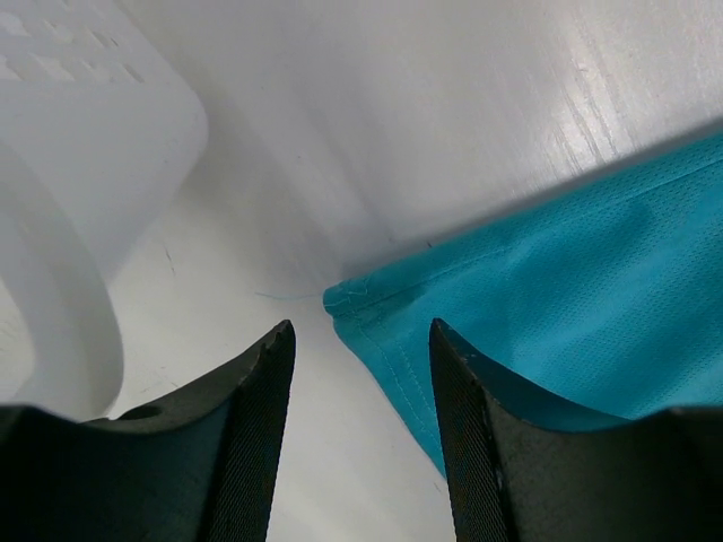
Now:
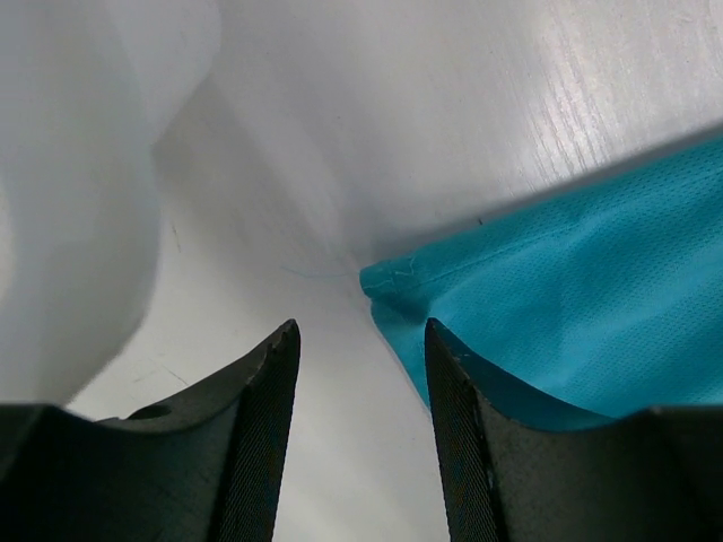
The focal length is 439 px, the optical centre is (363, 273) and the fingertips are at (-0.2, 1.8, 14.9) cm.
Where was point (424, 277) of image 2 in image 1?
[376, 296]
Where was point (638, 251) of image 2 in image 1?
[570, 270]
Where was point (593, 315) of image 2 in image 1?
[537, 329]
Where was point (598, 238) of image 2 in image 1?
[534, 259]
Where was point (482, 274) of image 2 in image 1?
[433, 292]
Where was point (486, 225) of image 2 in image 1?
[433, 248]
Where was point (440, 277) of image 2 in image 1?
[390, 296]
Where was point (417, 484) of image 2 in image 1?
[400, 491]
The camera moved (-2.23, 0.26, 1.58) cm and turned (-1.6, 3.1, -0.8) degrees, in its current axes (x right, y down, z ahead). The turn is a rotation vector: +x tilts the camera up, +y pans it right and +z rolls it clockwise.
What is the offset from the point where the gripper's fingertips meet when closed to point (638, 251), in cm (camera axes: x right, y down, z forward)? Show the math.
Same point in image 1: (570, 270)
Lens distortion: small
With the camera's turn undone = (570, 270) rotated by (1.6, -3.1, 0.8) degrees = (542, 261)
Disparity in x = 542 - 638 = -96 px
Pixels from centre = 542 - 363 = 179 px
Depth = (focal length * move right - pixels from centre * move ahead) / disparity = (439 * (-2.23) - 179 * 1.58) / (-96) = (-978.97 - 282.82) / (-96) = -1261.79 / (-96) = 13.1 cm
Right of the camera = (x - centre x) * depth / focal length = (638 - 363) * 13.1 / 439 = 8.2 cm
Down from the camera = (y - centre y) * depth / focal length = (251 - 273) * 13.1 / 439 = -0.7 cm
Offset = (right, down, depth) - fingertips = (8.2, -0.7, 13.1) - (-0.2, 1.8, 14.9) = (8.4, -2.5, -1.8) cm
Between the fingers? no
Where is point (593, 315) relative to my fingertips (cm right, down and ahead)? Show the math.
Same point in image 1: (537, 329)
Lens distortion: small
With the camera's turn undone = (537, 329) rotated by (1.6, -3.1, 0.8) degrees = (509, 318)
Disparity in x = 509 - 593 = -84 px
Pixels from centre = 509 - 363 = 146 px
Depth = (focal length * move right - pixels from centre * move ahead) / disparity = (439 * (-2.23) - 146 * 1.58) / (-84) = (-978.97 - 230.68) / (-84) = -1209.65 / (-84) = 14.4 cm
Right of the camera = (x - centre x) * depth / focal length = (593 - 363) * 14.4 / 439 = 7.5 cm
Down from the camera = (y - centre y) * depth / focal length = (315 - 273) * 14.4 / 439 = 1.4 cm
Offset = (right, down, depth) - fingertips = (7.5, 1.4, 14.4) - (-0.2, 1.8, 14.9) = (7.7, -0.4, -0.5) cm
Between the fingers? no
